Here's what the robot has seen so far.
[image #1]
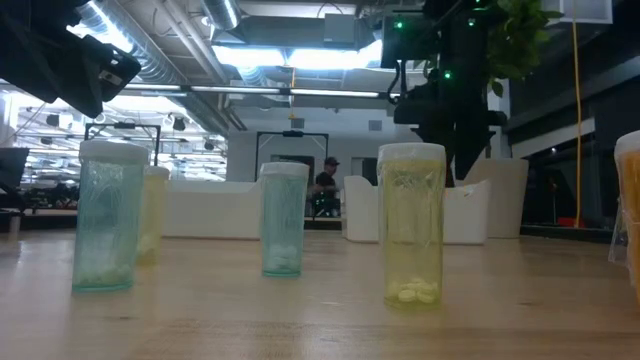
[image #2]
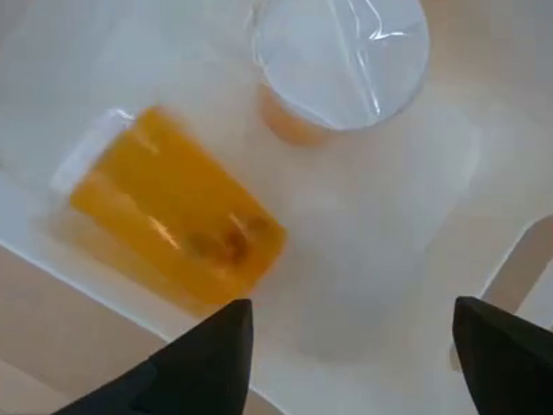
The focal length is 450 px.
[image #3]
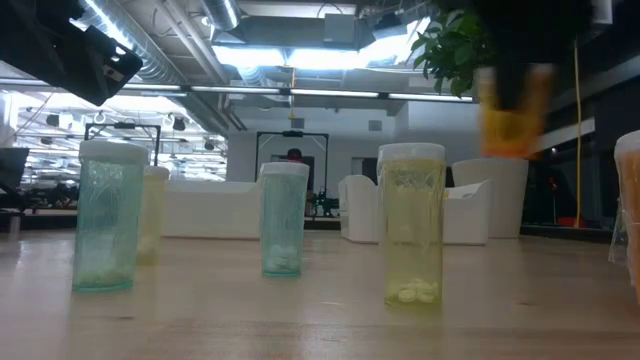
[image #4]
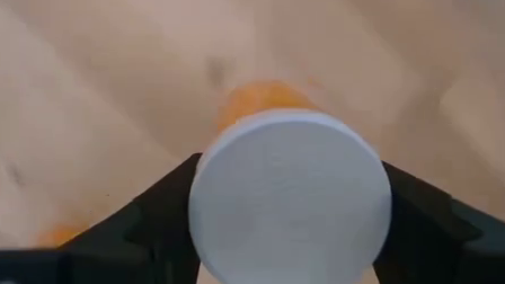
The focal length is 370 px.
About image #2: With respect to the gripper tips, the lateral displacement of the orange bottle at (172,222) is 2.6 in left.
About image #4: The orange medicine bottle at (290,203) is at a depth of 3.1 in.
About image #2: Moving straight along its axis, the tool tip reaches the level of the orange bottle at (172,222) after 2.7 in.
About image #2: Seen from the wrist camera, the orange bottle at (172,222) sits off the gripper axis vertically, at 0.1 in up.
